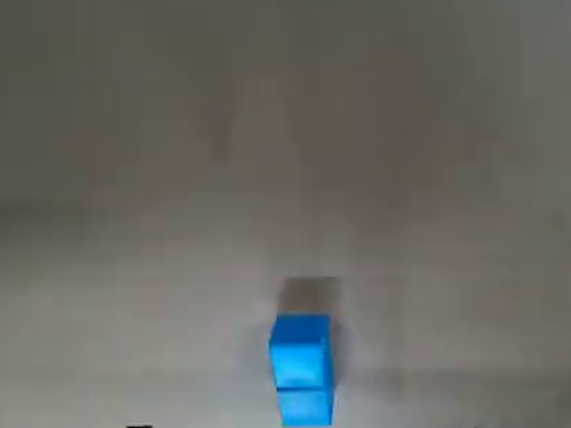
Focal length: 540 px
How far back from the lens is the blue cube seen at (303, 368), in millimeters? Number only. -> 185
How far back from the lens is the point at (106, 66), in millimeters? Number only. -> 178
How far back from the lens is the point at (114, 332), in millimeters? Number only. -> 216
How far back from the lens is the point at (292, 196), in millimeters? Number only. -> 185
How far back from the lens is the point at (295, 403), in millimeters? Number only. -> 192
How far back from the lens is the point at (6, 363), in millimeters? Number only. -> 228
